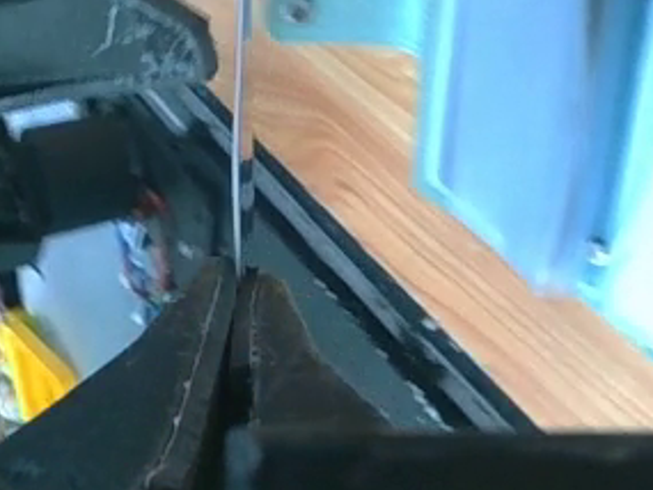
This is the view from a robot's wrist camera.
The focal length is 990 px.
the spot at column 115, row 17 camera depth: 18.5 cm
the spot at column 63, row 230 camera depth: 51.8 cm
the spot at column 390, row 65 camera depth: 32.4 cm
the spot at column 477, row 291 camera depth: 31.4 cm
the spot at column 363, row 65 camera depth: 33.9 cm
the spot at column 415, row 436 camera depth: 3.6 cm
